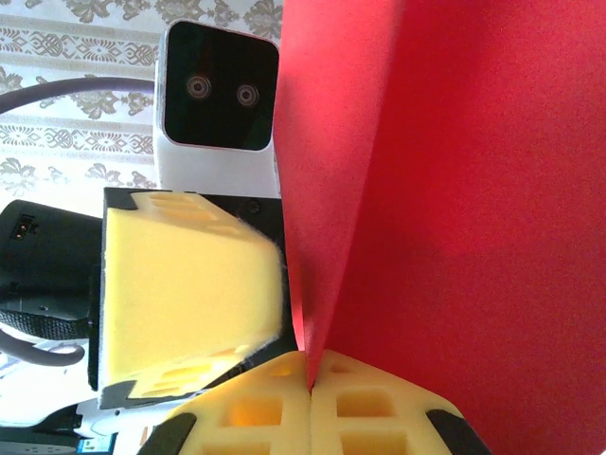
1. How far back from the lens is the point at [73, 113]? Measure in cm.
58.8 cm.
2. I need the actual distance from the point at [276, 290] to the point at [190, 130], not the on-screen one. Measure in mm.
99 mm.
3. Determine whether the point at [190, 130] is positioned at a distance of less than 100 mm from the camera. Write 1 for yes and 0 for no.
0
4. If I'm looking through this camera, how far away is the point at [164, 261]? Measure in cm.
6.4 cm.
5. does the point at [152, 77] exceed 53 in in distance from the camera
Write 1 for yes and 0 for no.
0
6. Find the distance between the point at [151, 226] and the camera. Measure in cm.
6.7 cm.
